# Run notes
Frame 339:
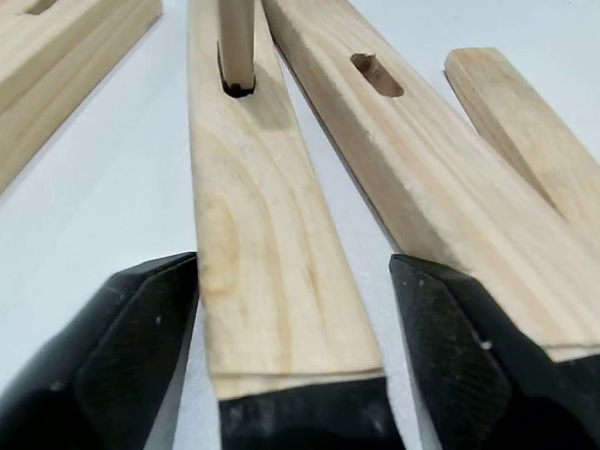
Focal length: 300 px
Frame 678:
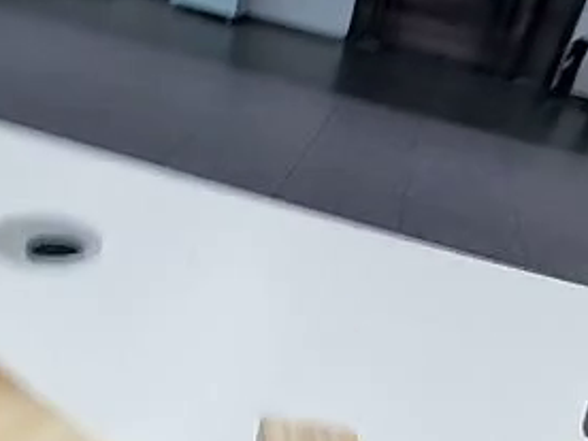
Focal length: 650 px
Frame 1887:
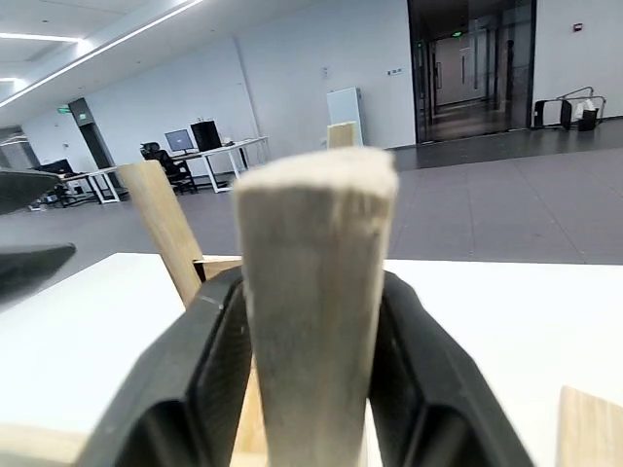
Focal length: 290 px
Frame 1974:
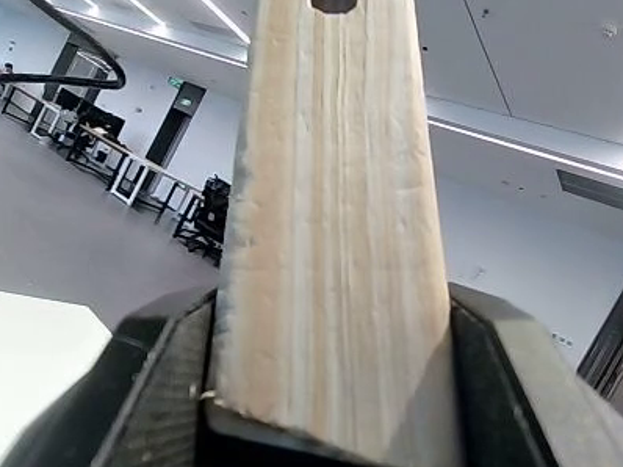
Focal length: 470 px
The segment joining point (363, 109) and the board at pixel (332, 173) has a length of 0.016m.
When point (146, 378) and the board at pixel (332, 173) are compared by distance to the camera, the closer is point (146, 378).
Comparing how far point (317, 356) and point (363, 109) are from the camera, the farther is point (363, 109).
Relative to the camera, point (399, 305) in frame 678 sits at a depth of 0.354m.
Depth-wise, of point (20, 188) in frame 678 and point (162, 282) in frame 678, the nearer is point (162, 282) in frame 678.
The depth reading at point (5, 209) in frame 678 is 0.376m.
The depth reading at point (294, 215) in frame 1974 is 0.087m.
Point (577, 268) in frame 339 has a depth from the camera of 0.081m.
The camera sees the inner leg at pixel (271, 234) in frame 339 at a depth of 0.079m.
